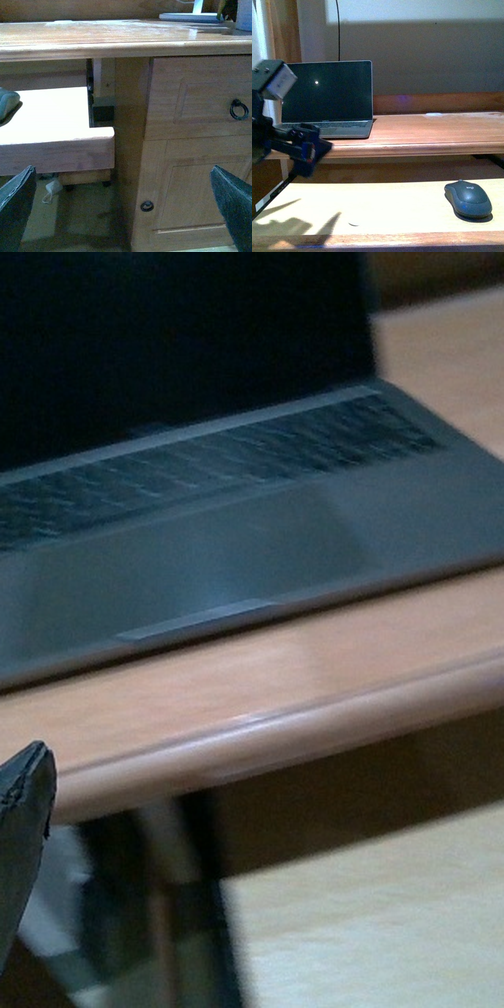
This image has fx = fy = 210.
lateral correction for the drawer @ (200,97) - Right
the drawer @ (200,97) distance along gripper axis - 34.7 cm
